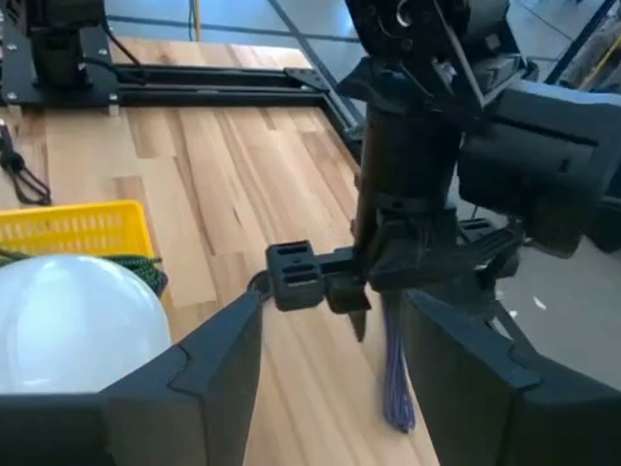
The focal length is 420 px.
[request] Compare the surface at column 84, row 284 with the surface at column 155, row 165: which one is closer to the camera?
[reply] surface at column 84, row 284
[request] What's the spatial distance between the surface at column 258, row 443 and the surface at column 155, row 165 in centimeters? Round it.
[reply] 33
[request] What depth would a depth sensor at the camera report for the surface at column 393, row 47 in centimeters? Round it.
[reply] 21
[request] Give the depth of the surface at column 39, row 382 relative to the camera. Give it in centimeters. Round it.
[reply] 16
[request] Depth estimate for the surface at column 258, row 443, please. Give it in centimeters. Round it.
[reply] 32
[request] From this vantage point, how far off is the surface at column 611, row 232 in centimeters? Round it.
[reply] 221
